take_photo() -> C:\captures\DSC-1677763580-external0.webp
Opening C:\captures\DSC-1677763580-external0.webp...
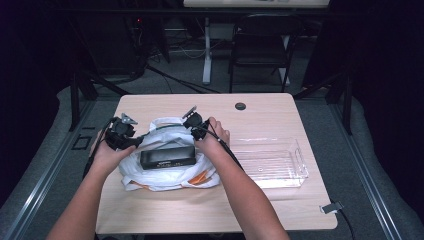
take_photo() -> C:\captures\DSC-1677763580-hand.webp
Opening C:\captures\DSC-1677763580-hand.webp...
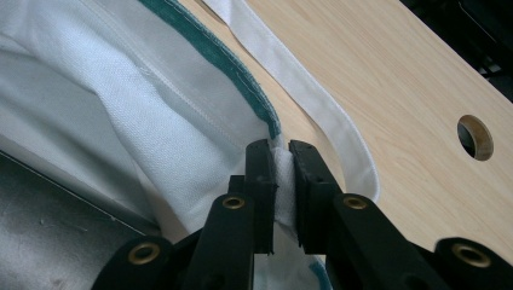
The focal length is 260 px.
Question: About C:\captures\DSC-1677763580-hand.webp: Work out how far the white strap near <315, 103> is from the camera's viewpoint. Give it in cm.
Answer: The depth is 21.7 cm.

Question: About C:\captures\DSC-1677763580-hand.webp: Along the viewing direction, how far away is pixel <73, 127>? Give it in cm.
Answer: Close to 15.5 cm.

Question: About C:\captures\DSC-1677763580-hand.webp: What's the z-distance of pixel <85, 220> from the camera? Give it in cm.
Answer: The camera is 13.8 cm from pixel <85, 220>.

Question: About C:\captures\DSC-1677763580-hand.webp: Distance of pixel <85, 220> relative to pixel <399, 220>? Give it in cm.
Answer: Estimated: 22.3 cm.

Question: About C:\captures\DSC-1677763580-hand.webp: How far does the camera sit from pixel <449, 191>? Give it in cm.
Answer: About 23.9 cm.

